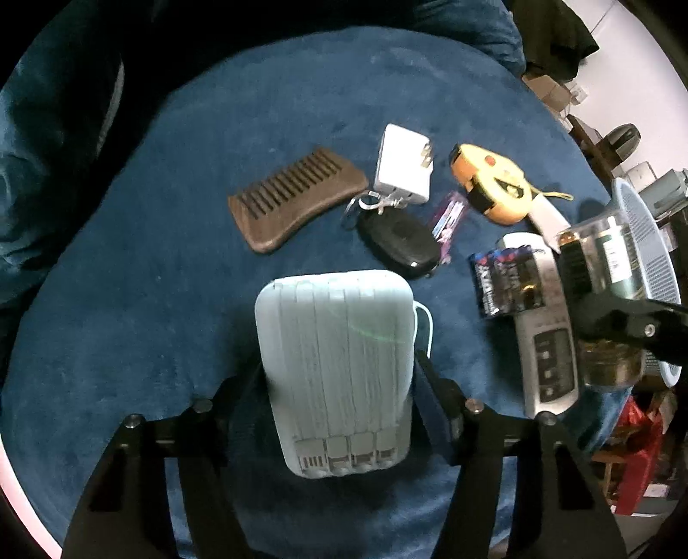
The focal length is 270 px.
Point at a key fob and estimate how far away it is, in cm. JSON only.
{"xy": [400, 241], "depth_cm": 15.3}
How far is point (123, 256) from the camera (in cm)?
13.7
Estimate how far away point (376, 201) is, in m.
0.163
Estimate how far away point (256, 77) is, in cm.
20.6
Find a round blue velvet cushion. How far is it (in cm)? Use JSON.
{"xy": [139, 321], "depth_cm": 12.8}
